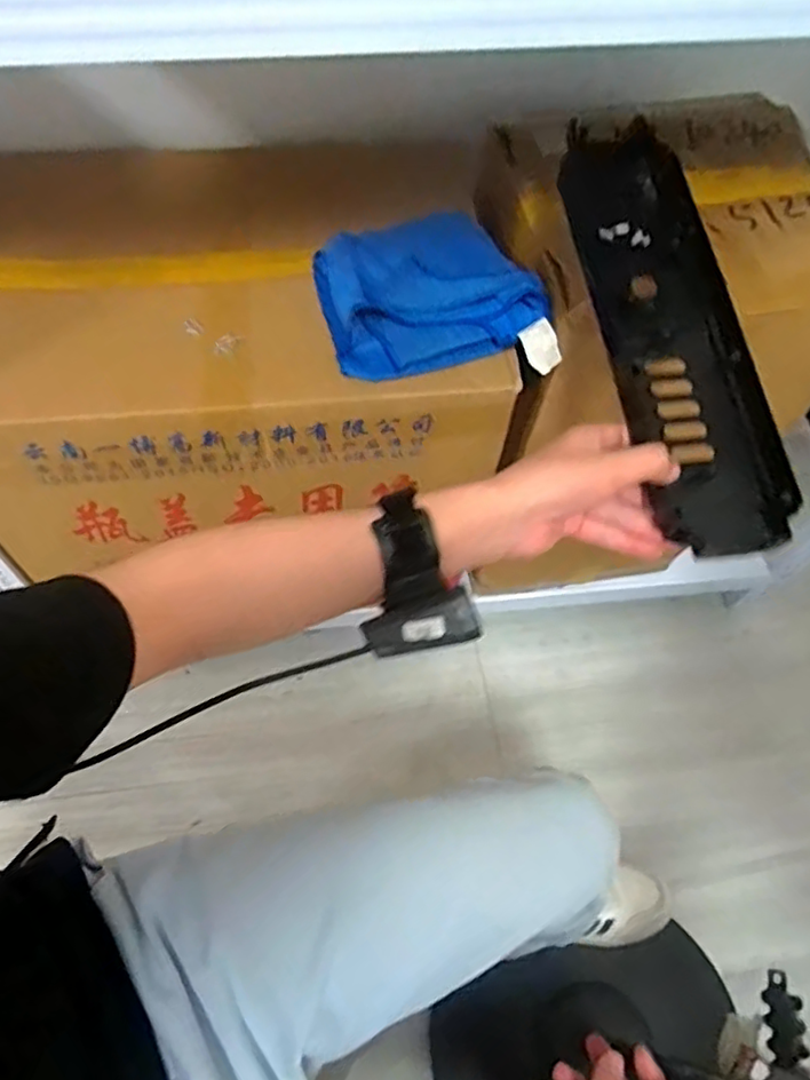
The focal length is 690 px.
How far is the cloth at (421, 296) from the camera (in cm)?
66.1
